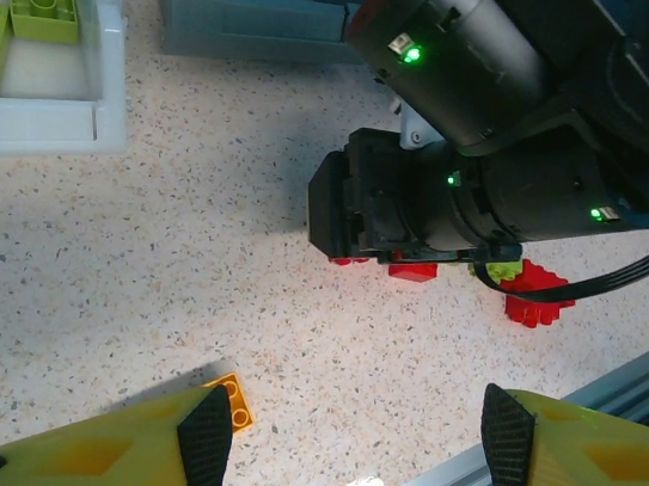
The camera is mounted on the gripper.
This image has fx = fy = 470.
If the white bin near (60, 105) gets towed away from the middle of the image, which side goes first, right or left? left
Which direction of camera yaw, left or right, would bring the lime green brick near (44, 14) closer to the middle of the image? left
